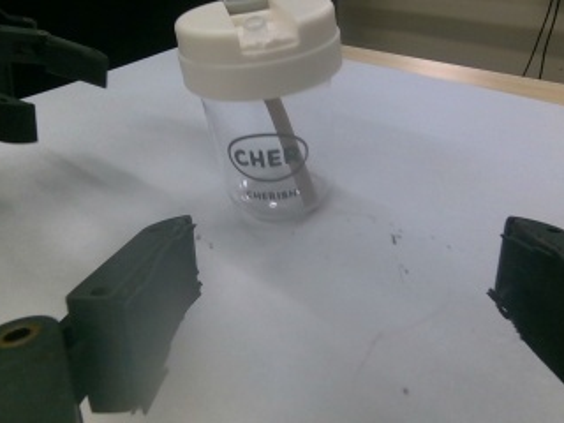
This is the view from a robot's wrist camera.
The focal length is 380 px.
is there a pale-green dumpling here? No
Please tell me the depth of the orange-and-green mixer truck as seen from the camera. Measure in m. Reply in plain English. I don't see an orange-and-green mixer truck.
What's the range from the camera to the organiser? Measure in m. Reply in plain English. I can't find the organiser in this picture.
Which one is farther, camera-wise: pixel 563,150 or pixel 201,385? Reply in plain English. When pixel 563,150 and pixel 201,385 are compared by camera distance, the farther is pixel 563,150.
please estimate depth for pixel 208,185
Measure in m. Reply in plain English. Measured from the camera, pixel 208,185 is 0.281 meters away.
